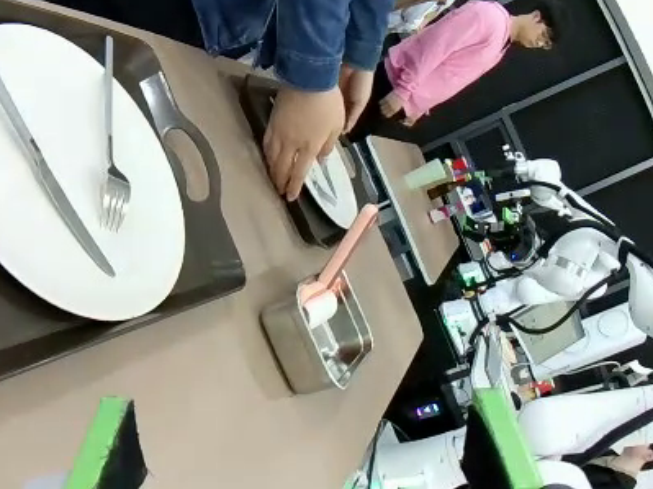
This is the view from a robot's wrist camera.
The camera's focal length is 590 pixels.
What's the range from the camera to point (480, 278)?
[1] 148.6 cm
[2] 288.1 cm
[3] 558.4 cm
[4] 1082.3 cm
2
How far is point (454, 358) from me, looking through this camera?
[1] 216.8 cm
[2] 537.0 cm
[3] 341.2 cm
1
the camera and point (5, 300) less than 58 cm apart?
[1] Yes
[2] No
1
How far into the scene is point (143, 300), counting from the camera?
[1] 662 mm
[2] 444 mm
2
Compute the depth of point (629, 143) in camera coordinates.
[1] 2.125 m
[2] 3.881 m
2
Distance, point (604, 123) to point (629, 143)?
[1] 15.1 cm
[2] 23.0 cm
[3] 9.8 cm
2
